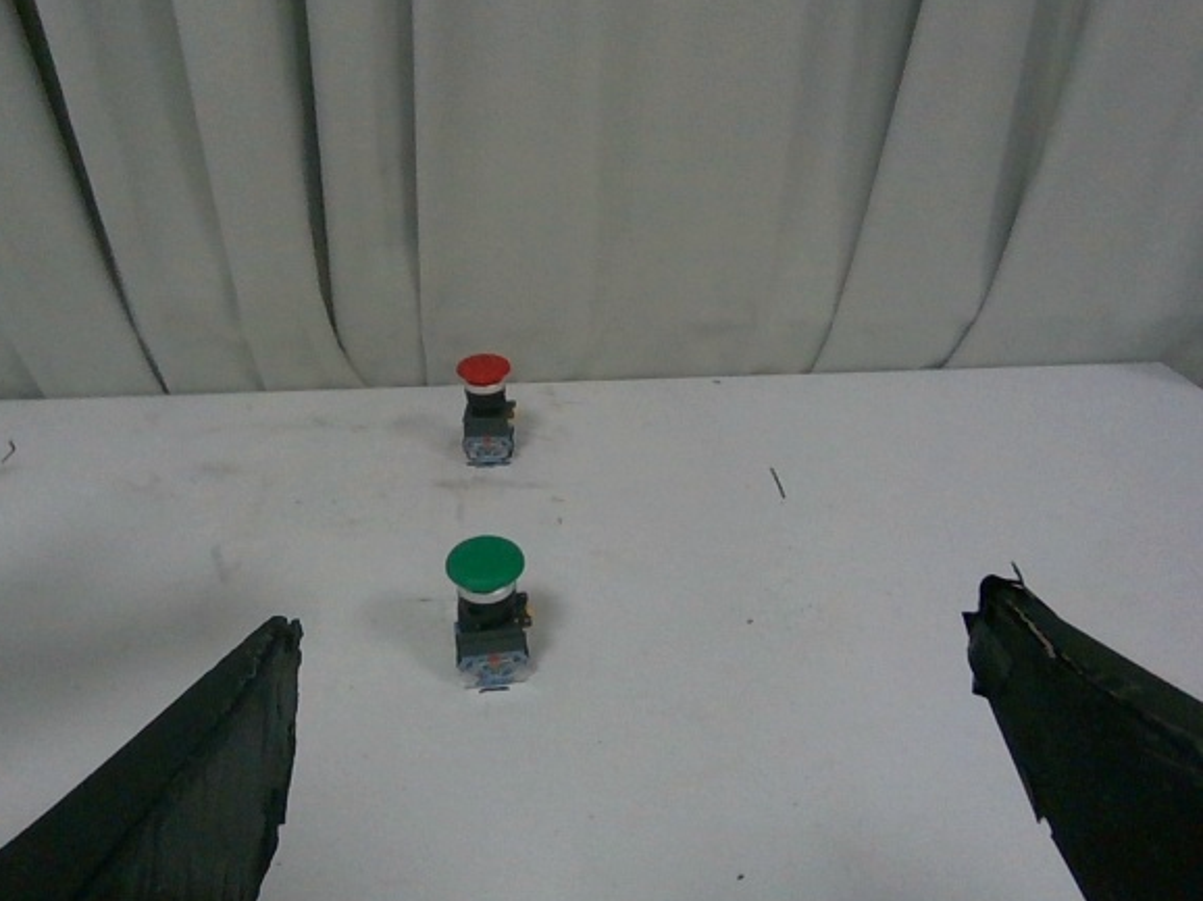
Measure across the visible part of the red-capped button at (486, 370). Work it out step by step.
Actual size ≈ 3.8 cm
Edges: (456, 370), (508, 370)
Size in the image = 508 − 456 = 52 px
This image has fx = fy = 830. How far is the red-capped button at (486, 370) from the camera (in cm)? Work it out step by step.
Distance from the camera = focal length × actual size / size in the image = 830 × 3.8 / 52 = 60.7 cm
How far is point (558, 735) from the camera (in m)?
0.41
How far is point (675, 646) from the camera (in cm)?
45.7
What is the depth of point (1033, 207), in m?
0.62
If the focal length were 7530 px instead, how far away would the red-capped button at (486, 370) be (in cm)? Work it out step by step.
Distance from the camera = focal length × actual size / size in the image = 7530 × 3.8 / 52 = 550.3 cm
